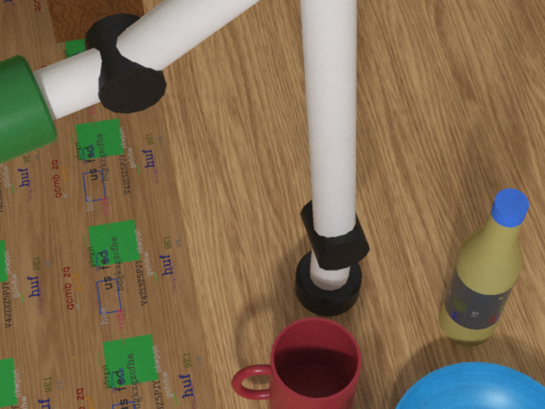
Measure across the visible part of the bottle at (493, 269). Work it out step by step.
Actual span ≈ 5.8 cm
Opposite edges: (458, 254), (516, 279)
Span in the image = √((516 - 458)² + (279 - 254)²) = 63 px
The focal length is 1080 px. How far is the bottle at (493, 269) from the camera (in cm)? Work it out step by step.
Distance from the camera = focal length × actual span / span in the image = 1080 × 5.8 / 63 = 99.4 cm
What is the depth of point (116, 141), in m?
2.326
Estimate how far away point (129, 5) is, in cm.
241.1
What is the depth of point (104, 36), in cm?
82.7
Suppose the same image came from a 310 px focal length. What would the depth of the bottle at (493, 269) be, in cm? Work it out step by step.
Distance from the camera = focal length × actual span / span in the image = 310 × 5.8 / 63 = 28.5 cm
